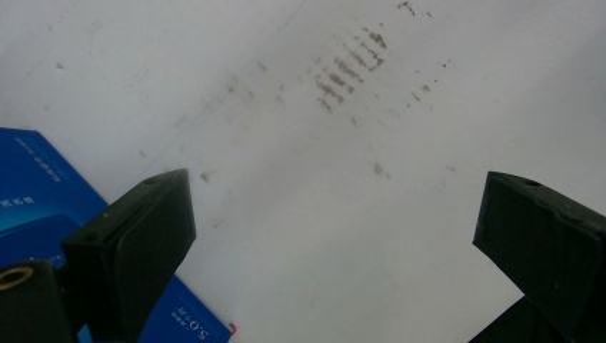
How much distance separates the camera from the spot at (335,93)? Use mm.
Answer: 252
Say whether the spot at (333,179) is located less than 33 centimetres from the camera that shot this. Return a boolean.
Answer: true
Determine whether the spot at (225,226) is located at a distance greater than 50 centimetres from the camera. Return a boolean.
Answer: false
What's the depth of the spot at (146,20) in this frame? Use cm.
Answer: 25.5
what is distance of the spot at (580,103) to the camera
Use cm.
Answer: 24.3
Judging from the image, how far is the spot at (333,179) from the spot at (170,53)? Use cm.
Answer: 17.0
